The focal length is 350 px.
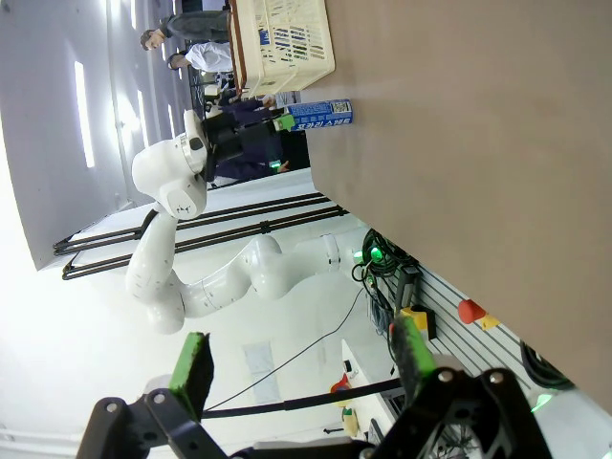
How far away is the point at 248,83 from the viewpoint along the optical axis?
709mm

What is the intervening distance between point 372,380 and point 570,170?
0.972m

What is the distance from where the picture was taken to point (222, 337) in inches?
86.70

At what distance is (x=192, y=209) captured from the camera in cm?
67.2

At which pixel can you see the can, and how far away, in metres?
(326,115), 0.661 metres

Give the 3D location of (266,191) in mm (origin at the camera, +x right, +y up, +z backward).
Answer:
(-224, 251, -1942)

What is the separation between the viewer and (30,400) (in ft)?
6.291

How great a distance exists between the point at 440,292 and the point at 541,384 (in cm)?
36.4

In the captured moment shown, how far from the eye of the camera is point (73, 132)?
244.1 cm

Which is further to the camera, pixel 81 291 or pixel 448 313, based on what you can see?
pixel 81 291

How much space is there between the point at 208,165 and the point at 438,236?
43.2cm

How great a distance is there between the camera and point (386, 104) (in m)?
0.522

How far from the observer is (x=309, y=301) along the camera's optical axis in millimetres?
2225

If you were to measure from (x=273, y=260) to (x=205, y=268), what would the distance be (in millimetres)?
989

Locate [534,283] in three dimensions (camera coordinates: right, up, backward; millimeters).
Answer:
(224, -47, -285)

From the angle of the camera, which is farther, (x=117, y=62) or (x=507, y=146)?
(x=117, y=62)

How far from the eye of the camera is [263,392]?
2.432 m

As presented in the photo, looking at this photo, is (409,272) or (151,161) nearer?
(151,161)
